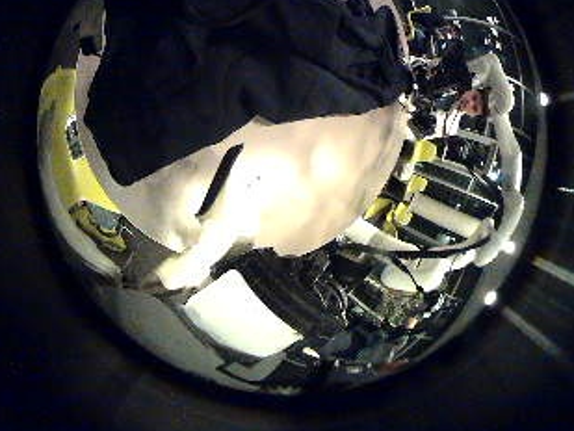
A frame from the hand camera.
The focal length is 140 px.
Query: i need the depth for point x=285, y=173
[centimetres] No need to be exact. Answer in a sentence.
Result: From where the picture was taken, point x=285, y=173 is about 20 cm away.
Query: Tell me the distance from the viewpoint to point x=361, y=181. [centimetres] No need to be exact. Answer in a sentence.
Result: The estimated depth of point x=361, y=181 from the camera is 34 cm.
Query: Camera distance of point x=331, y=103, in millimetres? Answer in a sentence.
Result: In camera coordinates, point x=331, y=103 has a depth of 131 mm.
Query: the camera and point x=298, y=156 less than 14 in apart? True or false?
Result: True
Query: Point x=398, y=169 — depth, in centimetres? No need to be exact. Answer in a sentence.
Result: Point x=398, y=169 has a depth from the camera of 277 cm.
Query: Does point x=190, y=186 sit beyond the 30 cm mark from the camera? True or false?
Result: False
